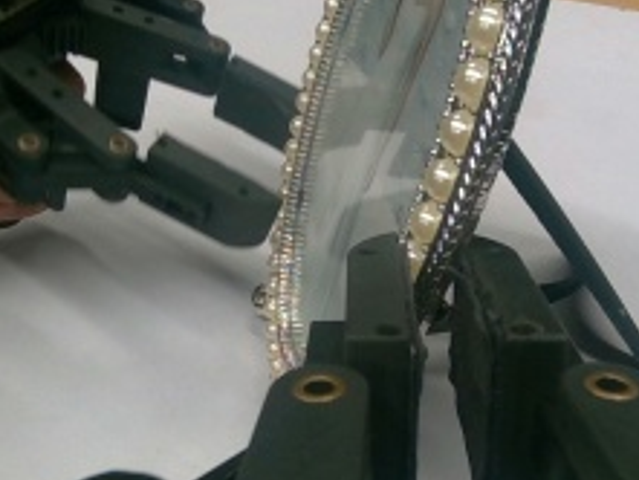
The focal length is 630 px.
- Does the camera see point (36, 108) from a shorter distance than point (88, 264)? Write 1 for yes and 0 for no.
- 1
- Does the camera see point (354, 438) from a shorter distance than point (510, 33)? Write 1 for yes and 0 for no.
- 1
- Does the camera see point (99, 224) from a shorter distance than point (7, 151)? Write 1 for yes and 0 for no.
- 0
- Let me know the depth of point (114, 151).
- Approx. 18 centimeters.
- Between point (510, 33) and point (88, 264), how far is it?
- Approx. 22 centimeters.
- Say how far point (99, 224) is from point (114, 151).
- Approx. 12 centimeters.
